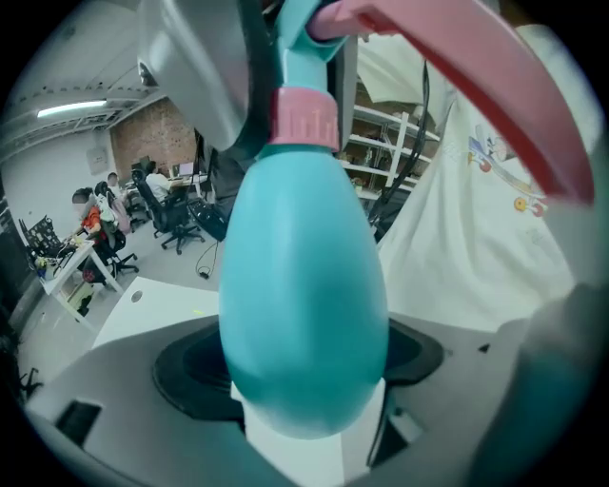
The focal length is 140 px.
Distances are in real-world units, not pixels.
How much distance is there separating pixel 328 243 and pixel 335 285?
16mm

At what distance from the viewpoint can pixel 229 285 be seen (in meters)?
0.057

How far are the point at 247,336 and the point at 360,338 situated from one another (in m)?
0.047

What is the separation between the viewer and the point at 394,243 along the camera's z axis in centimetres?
23.0

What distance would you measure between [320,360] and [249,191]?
7.5 centimetres

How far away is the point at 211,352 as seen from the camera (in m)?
0.055

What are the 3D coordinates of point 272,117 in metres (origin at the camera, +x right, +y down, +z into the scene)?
(-0.015, -0.060, 0.053)

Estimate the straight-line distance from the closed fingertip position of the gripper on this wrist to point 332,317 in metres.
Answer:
0.065

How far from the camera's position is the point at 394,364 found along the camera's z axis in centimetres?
5.9

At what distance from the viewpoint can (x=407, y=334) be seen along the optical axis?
57mm

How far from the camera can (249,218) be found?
56 millimetres

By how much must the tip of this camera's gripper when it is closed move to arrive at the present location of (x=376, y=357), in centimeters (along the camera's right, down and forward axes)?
(2.8, 0.3, -5.5)

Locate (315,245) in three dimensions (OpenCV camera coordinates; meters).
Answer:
(0.004, 0.001, 0.053)

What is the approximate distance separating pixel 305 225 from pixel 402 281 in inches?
8.21

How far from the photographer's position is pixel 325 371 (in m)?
0.046

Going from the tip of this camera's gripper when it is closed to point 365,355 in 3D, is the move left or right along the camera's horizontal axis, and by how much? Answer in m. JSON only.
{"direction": "right", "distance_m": 0.020}

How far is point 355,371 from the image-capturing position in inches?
1.93

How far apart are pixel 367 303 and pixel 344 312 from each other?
1.2 centimetres

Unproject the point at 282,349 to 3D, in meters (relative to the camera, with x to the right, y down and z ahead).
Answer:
(-0.008, 0.040, 0.046)

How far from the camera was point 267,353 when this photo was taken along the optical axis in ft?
0.153

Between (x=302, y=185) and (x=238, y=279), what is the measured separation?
0.150 ft
